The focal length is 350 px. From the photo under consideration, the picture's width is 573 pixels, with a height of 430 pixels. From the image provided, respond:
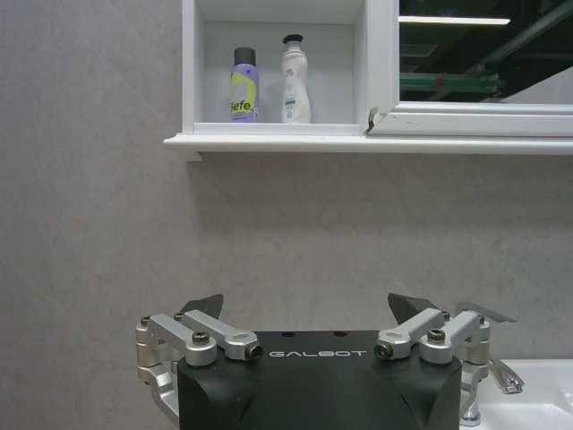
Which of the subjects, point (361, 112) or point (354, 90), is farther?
point (354, 90)

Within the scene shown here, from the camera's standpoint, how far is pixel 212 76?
2.033 ft

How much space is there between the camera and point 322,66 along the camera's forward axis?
0.63 meters

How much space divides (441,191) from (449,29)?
269mm

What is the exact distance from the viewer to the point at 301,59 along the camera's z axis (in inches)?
21.38

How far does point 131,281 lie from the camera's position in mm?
619

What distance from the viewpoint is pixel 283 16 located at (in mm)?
604

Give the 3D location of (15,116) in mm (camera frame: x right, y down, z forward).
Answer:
(-479, -182, 611)

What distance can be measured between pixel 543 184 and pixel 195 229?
649 millimetres

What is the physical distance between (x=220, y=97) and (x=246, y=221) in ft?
0.74

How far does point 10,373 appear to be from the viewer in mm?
614

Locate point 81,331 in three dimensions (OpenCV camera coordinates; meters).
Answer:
(-0.367, 0.199, 0.617)

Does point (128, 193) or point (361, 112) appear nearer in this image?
point (361, 112)

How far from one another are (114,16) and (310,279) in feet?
1.92

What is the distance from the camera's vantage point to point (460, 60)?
1.862ft

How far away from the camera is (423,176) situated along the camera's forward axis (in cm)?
63.9

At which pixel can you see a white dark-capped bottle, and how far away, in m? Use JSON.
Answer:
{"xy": [295, 79], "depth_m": 0.548}

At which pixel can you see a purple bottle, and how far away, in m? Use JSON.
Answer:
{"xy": [244, 84], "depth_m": 0.535}
